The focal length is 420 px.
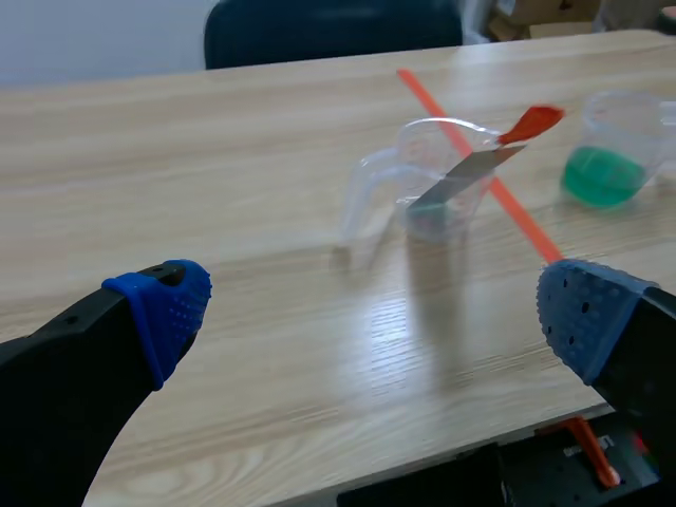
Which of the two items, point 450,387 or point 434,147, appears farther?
point 434,147

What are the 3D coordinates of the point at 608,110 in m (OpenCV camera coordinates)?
(0.279, -0.158, 0.429)

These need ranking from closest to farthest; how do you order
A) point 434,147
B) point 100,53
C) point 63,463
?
point 63,463, point 434,147, point 100,53

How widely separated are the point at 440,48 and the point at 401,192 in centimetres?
45.9

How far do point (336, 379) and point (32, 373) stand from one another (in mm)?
252

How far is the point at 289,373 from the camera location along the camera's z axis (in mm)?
304

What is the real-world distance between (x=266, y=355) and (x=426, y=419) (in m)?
0.124

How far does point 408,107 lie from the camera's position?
560mm

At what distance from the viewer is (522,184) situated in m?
0.456

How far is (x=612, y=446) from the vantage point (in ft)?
1.565

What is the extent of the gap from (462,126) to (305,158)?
0.591 ft

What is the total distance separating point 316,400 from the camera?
0.291 meters

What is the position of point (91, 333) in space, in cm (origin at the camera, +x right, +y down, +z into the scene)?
(-4.5, 1.3, 7.5)

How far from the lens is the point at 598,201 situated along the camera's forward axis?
431 millimetres

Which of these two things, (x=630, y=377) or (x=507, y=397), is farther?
(x=507, y=397)

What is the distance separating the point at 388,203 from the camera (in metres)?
0.429

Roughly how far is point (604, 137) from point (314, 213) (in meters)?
0.285

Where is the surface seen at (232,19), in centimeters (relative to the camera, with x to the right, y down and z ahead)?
(-16.4, -36.6, 62.0)

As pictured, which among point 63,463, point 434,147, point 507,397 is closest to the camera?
point 63,463

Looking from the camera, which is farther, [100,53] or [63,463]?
[100,53]

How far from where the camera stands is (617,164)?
39.5 cm

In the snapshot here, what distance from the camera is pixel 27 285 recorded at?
1.139 ft

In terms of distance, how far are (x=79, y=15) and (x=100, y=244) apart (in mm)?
555
